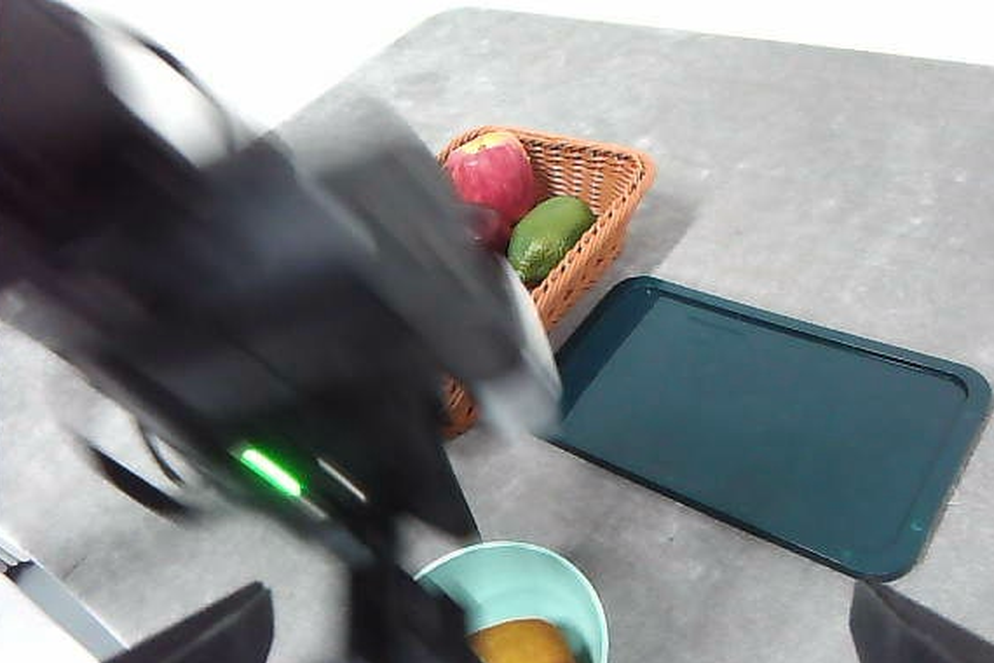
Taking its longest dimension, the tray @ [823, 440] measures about 265 mm.
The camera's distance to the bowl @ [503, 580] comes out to 425 mm.
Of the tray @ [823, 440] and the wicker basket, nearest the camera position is the tray.
